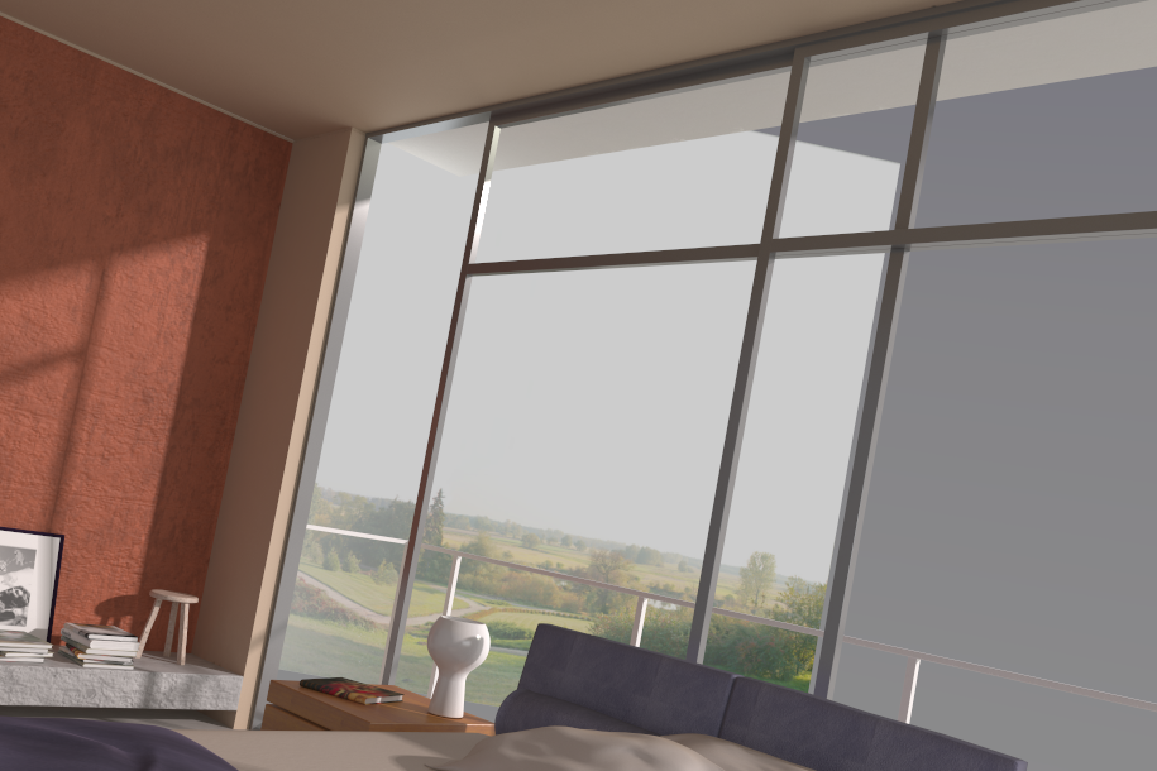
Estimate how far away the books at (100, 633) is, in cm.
537.5
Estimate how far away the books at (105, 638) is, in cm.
536.9
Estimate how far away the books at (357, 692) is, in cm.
404.8
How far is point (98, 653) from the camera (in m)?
5.34
